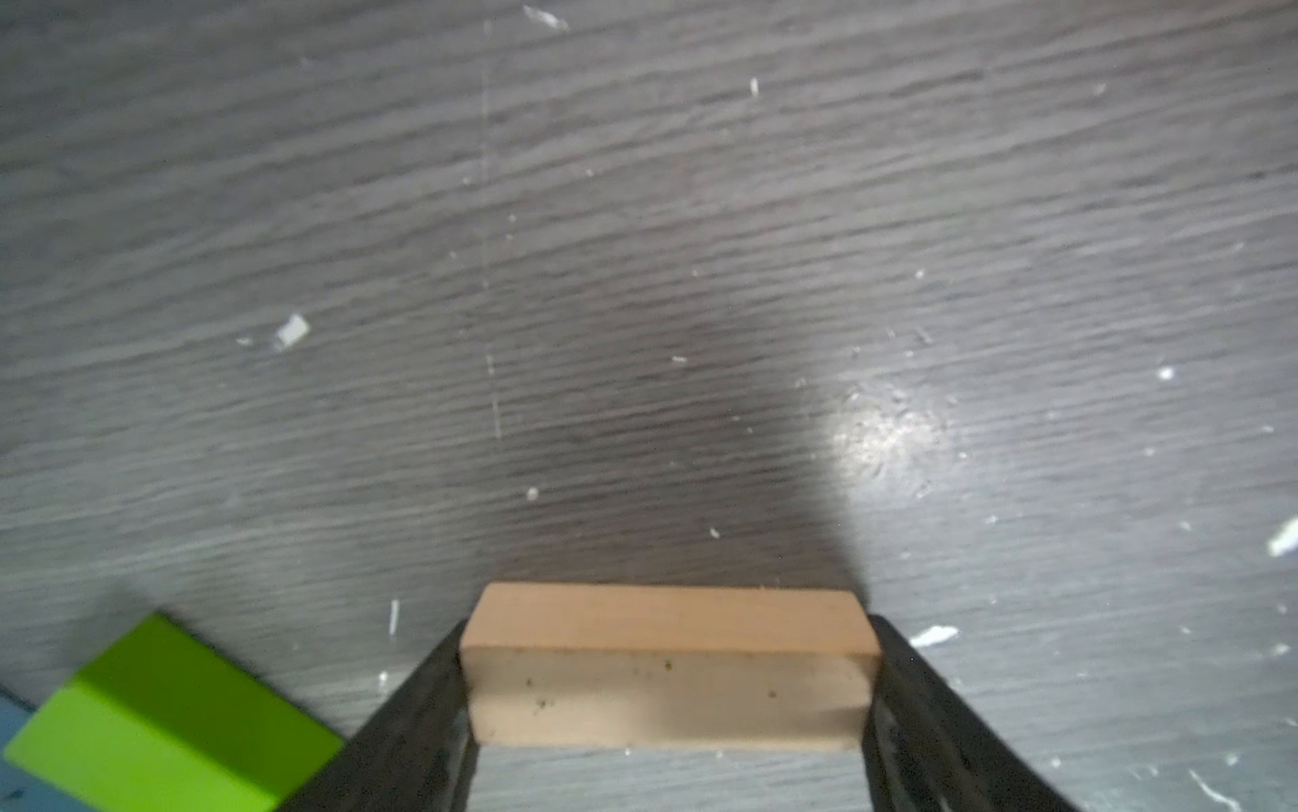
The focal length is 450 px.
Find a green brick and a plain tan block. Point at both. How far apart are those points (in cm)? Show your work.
Green brick: at (159, 731), depth ≈ 8.6 cm
Plain tan block: at (592, 666), depth ≈ 8.0 cm
Offset across the image ≈ 8.4 cm
Depth offset = 8.6 - 8.0 = 0.6 cm
Total distance = √(offset across the image² + depth offset²) = √(8.4² + 0.6²) = 8.4 cm
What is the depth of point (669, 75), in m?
0.064
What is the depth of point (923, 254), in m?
0.072
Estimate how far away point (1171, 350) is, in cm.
7.8
